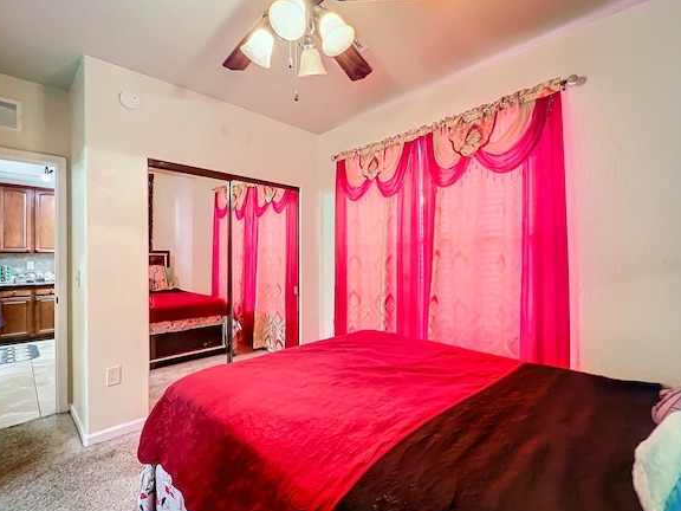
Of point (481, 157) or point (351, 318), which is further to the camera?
point (351, 318)

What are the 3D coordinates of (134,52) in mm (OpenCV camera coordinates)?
(-1369, -1337, 2058)

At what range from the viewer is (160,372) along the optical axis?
99.2 inches

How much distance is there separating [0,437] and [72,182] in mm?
1905

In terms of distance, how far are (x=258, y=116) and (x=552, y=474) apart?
3203 mm

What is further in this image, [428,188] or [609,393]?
[428,188]

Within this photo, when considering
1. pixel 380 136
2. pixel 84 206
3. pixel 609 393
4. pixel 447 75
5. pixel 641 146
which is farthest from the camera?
pixel 380 136

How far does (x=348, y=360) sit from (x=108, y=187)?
2.00 meters

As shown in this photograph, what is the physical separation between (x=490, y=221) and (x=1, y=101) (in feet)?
11.8

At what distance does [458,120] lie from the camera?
7.57ft

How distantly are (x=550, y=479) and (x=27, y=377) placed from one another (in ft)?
14.7

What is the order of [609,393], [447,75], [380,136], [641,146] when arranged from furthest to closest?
[380,136] > [447,75] > [641,146] > [609,393]

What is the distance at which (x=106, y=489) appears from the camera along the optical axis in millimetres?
1612

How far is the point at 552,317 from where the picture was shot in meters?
1.89

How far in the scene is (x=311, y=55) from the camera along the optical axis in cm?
165

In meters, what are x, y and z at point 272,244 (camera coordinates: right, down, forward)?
(-0.73, -0.11, 3.32)

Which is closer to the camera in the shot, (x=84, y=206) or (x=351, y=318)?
(x=84, y=206)

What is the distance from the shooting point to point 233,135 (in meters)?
2.84

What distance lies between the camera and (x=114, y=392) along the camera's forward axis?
211cm

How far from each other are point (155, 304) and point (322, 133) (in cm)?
243

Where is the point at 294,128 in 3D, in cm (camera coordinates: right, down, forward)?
(-49, -134, 335)

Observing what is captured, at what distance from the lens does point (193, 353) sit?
2.76 m

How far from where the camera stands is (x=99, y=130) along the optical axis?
82.2 inches
